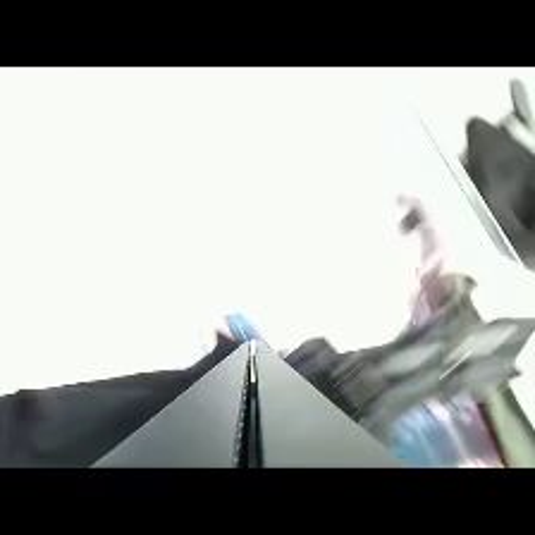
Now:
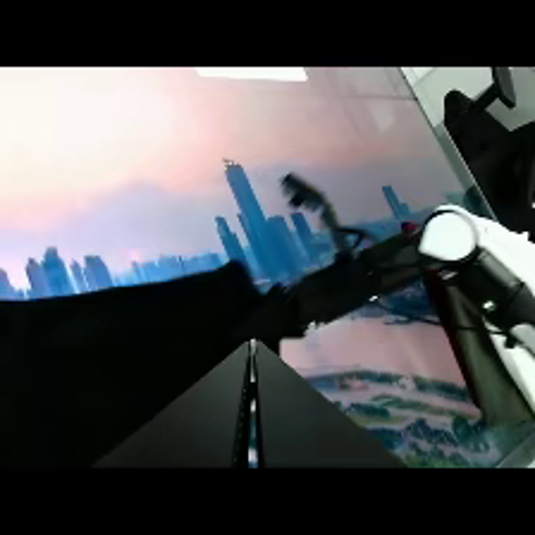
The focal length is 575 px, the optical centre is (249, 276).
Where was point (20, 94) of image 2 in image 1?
[25, 169]
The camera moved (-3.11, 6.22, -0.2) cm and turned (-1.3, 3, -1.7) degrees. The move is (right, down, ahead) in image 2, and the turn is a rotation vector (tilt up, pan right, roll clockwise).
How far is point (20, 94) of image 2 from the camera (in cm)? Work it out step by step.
In image 1: (25, 169)
Lens distortion: small
With the camera's turn undone = (25, 169) rotated by (1.3, -3, 1.7) degrees = (-8, 146)
Shift in y = 146 - 94 = 52 px
Pixels from centre = 146 - 276 = -130 px
Depth = (focal length * move down - pixels from centre * move ahead) / shift = (575 * 6.22 - (-130) * (-0.2)) / 52 = (3576.5 - 26) / 52 = 3550.5 / 52 = 68.3 cm
